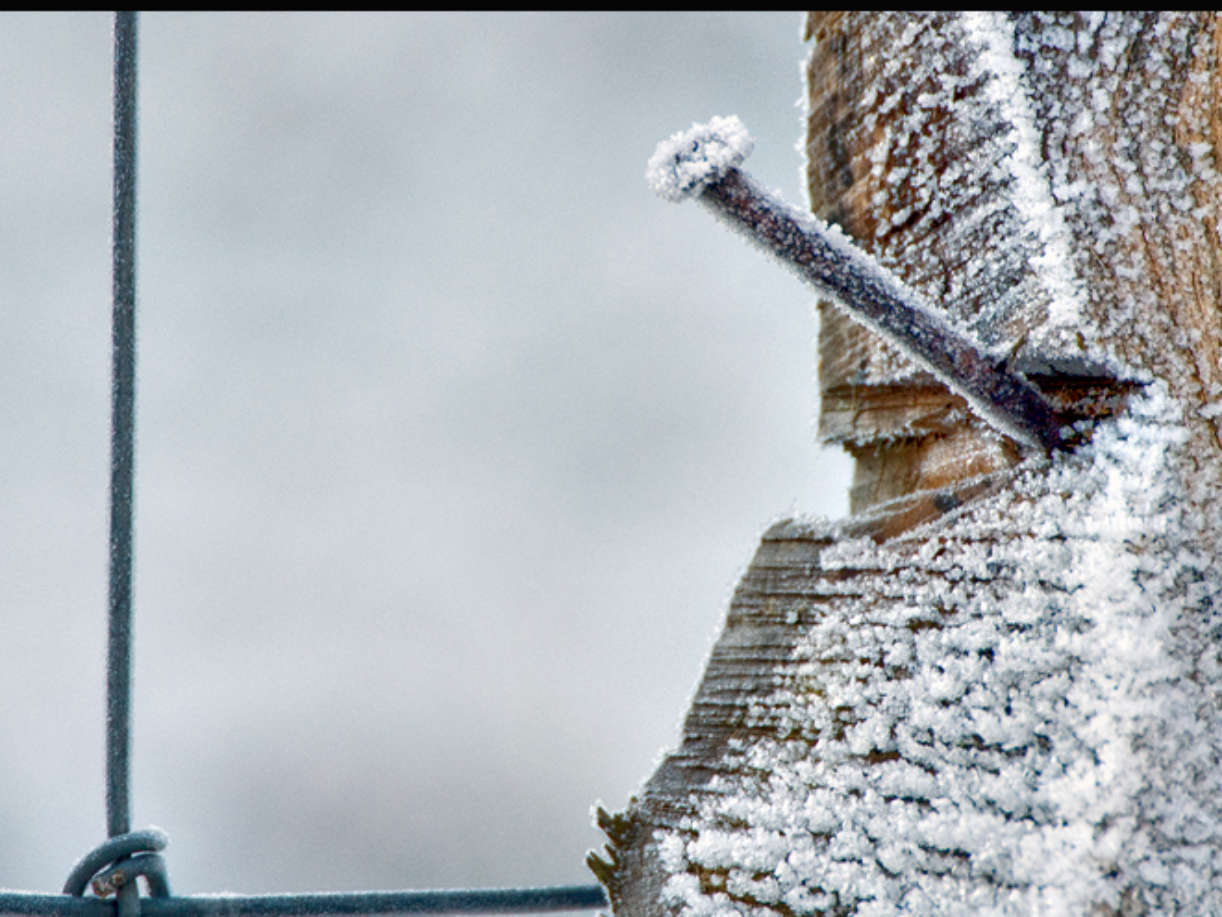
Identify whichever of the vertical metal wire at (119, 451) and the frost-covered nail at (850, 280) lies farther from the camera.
The vertical metal wire.
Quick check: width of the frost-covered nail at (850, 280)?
I'd estimate 0.5 cm.
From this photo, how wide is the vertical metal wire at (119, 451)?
Maybe 0.2 cm.
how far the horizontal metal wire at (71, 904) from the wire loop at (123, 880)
approx 0.6 cm
